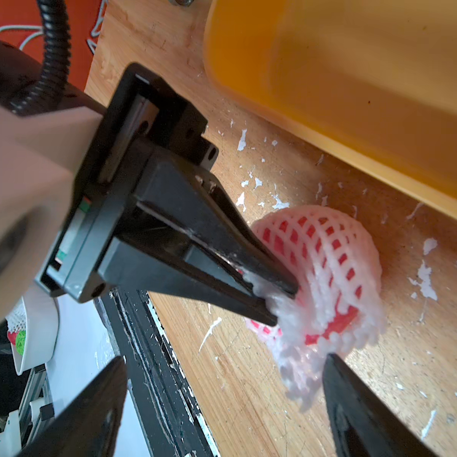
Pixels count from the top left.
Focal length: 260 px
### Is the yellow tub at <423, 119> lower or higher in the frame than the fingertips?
higher

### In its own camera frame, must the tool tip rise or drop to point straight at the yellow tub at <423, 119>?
up

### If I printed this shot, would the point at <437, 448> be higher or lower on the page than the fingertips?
lower

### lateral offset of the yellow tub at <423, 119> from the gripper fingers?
117 mm to the right

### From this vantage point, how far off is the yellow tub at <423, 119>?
around 153 mm

